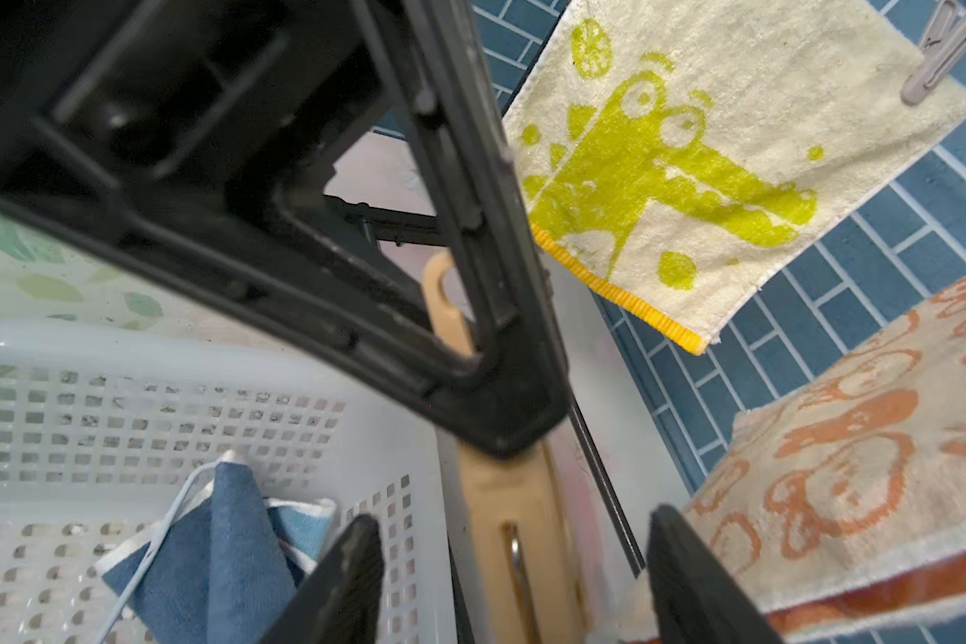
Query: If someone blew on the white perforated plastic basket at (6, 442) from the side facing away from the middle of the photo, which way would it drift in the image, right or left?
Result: Right
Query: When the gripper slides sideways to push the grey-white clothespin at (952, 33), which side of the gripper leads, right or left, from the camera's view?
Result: Right
